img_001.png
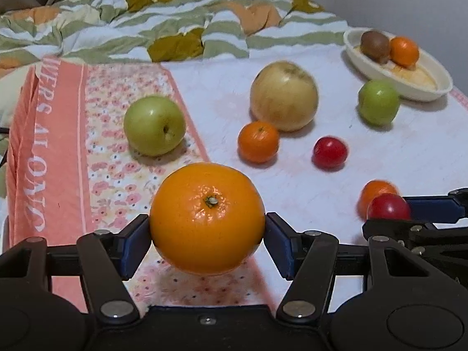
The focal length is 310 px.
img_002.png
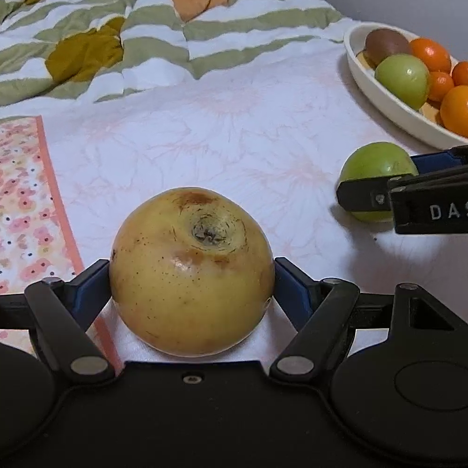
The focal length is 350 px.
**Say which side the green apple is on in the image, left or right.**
right

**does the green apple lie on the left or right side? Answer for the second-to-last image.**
left

